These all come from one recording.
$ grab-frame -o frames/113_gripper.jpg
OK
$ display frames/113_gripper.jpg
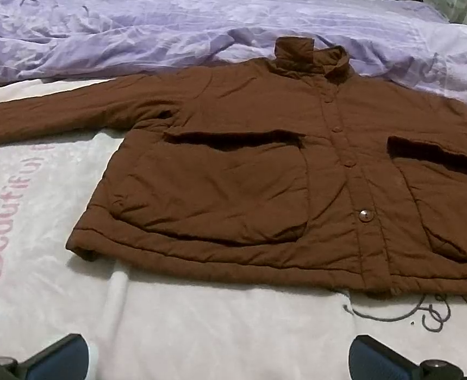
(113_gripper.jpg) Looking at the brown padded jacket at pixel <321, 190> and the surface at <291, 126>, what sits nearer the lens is the brown padded jacket at pixel <321, 190>.
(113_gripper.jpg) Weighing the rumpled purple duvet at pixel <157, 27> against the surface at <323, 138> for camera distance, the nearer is the surface at <323, 138>.
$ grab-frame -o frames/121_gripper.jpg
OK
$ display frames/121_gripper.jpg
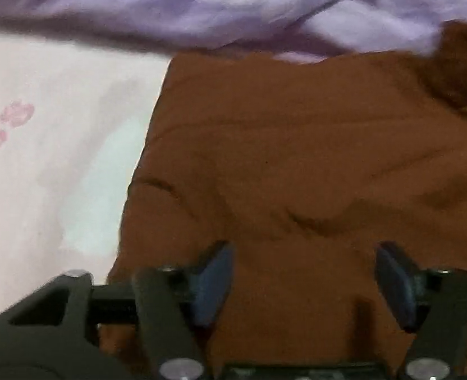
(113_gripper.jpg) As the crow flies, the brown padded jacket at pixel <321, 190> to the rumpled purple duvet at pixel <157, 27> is 67.5 centimeters.
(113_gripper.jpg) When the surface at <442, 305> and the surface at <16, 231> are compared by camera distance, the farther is the surface at <16, 231>.
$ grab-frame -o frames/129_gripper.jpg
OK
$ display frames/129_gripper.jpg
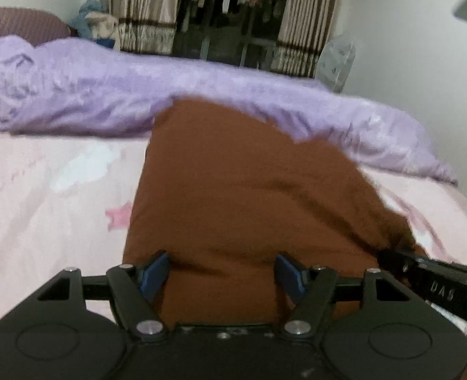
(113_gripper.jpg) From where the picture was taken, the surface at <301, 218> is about 40.0 centimeters away.
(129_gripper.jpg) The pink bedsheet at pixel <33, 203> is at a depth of 26.2 centimeters.
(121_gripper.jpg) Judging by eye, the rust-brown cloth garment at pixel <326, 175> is 21.6 centimeters from the camera.
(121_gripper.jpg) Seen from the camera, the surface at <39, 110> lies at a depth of 27.0 centimeters.
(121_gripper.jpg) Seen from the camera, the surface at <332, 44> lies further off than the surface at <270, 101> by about 9.3 centimeters.
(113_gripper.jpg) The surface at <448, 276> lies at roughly 33.9 centimeters from the camera.
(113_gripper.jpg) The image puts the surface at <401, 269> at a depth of 34.6 centimeters.
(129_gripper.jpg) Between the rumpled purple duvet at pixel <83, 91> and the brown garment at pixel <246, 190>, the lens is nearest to the brown garment.
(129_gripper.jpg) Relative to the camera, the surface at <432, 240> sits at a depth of 36.2 centimeters.
